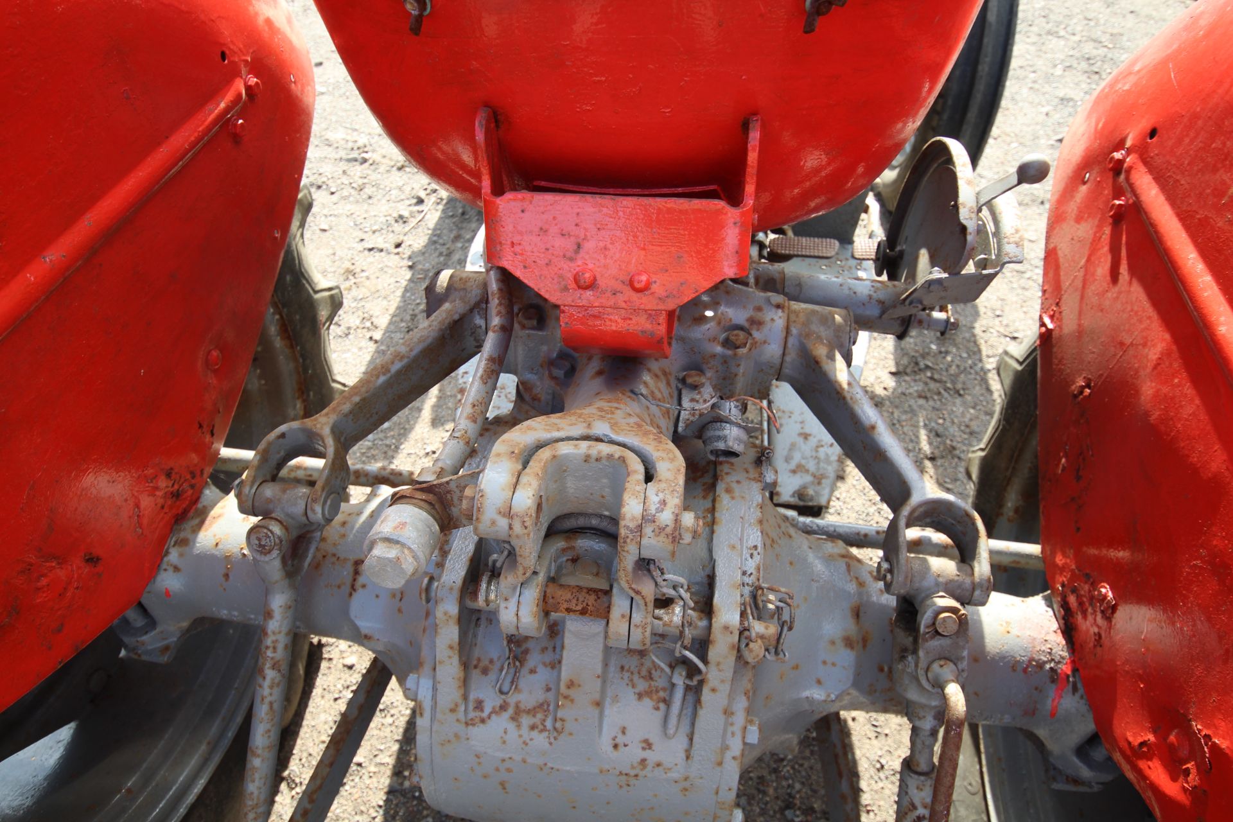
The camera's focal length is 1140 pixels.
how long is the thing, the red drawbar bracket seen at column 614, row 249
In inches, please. about 7.8in
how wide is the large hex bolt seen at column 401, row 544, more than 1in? yep
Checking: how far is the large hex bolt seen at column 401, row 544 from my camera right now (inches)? about 30.7in
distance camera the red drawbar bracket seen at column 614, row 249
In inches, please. about 33.7in
